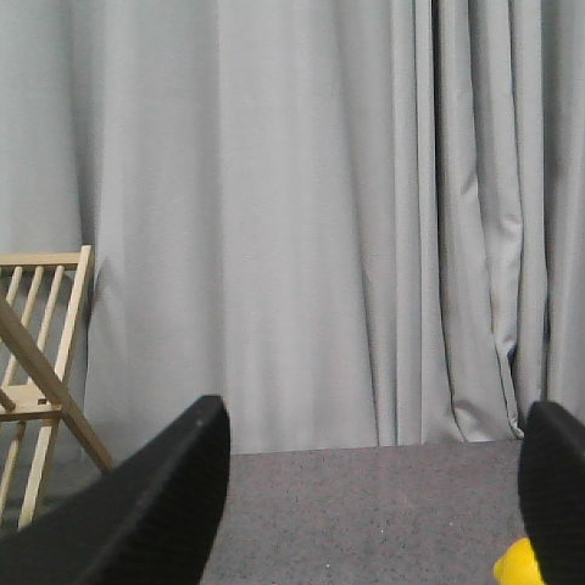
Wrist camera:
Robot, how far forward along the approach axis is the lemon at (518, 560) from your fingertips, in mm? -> 237 mm.
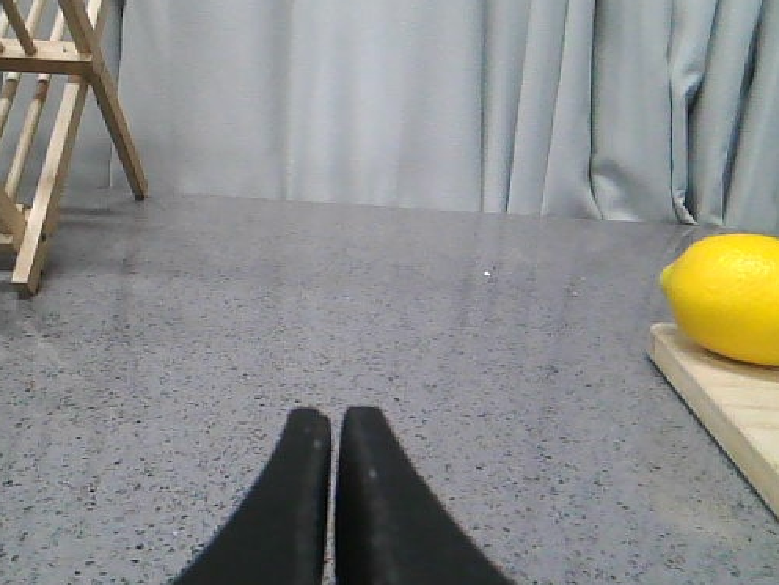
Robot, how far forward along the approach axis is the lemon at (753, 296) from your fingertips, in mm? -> 235 mm.
